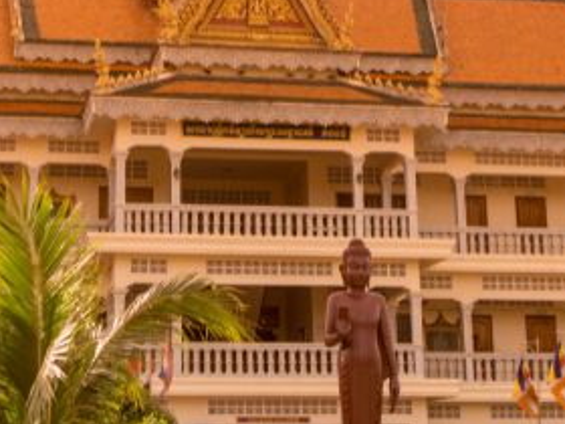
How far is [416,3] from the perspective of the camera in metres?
32.9

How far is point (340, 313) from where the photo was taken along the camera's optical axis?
1688cm

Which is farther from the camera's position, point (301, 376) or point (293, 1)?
point (293, 1)

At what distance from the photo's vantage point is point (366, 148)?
26.2 metres

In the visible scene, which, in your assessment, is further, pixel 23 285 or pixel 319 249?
pixel 319 249

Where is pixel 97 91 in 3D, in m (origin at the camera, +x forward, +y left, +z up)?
(24.86, 3.57, 2.31)

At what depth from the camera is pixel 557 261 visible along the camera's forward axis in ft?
92.9

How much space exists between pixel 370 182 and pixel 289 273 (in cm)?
380

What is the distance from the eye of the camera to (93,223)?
2680 cm

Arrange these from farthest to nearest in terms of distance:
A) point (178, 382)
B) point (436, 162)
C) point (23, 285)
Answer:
point (436, 162) → point (178, 382) → point (23, 285)

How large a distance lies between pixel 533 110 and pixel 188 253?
10899 mm

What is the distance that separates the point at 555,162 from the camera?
2930 cm

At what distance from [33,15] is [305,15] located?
6.32 meters

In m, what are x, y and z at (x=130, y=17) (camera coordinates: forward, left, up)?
(30.43, 3.60, 4.61)

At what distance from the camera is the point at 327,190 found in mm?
28245

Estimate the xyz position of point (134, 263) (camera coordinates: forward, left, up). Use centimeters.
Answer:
(2496, 285, -99)

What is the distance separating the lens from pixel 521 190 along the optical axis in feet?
99.2

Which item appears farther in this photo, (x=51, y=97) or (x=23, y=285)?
(x=51, y=97)

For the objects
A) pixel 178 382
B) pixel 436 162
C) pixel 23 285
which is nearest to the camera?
pixel 23 285

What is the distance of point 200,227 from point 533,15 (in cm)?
1312

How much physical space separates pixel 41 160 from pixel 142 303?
60.1ft

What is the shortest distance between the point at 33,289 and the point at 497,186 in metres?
22.8

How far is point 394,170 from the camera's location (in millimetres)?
27854
